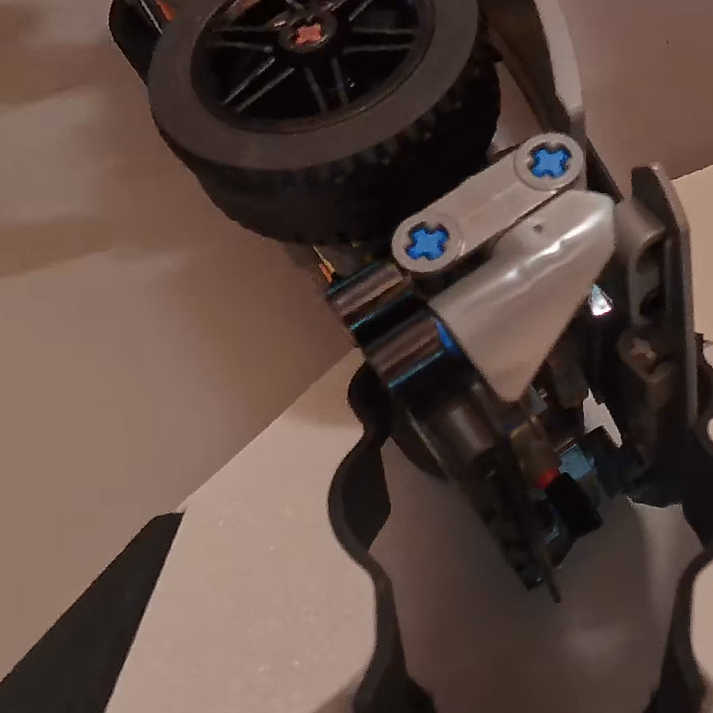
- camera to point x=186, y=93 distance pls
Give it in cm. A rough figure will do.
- ~11 cm
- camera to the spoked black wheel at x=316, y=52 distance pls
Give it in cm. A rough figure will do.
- ~11 cm
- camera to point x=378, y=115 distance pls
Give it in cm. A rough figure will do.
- ~9 cm
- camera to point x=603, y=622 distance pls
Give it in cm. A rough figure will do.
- ~16 cm
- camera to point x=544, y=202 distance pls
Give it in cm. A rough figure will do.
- ~9 cm
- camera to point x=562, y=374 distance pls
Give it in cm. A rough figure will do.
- ~11 cm
